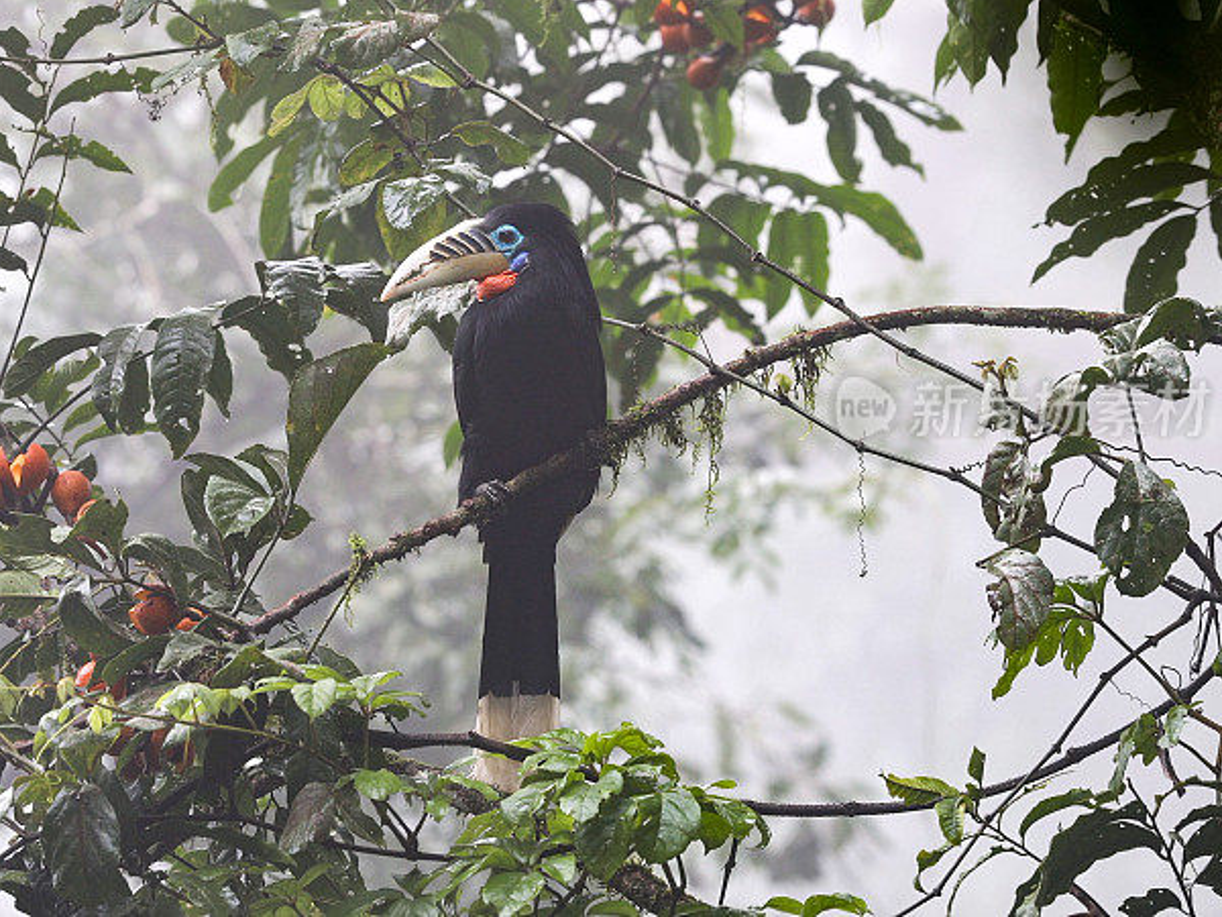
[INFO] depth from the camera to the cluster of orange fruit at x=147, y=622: 3.27 metres
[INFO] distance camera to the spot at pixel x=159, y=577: 3.23 metres
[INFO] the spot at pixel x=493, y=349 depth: 3.94 metres
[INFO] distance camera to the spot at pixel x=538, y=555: 3.88 metres
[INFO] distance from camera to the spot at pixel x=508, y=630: 3.81 metres
